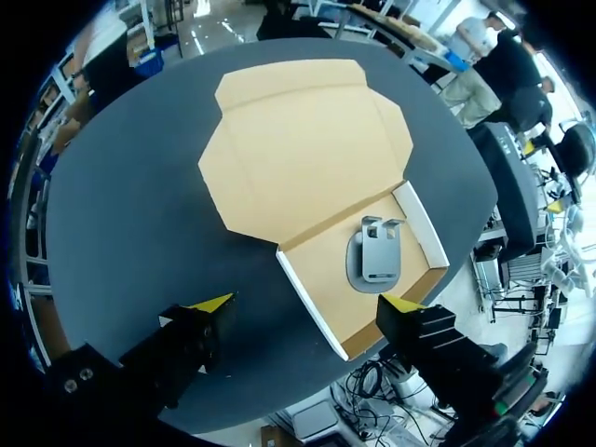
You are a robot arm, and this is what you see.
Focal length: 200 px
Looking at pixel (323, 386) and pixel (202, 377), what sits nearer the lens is pixel (202, 377).
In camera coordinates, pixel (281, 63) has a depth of 14.6 centimetres.
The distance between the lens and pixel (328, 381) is 20.4 centimetres.
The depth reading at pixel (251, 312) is 20.8 centimetres.
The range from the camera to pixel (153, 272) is 18.9 centimetres.
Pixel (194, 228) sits 21.3 centimetres from the camera.
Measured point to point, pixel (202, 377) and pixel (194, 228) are 19.7 centimetres apart.
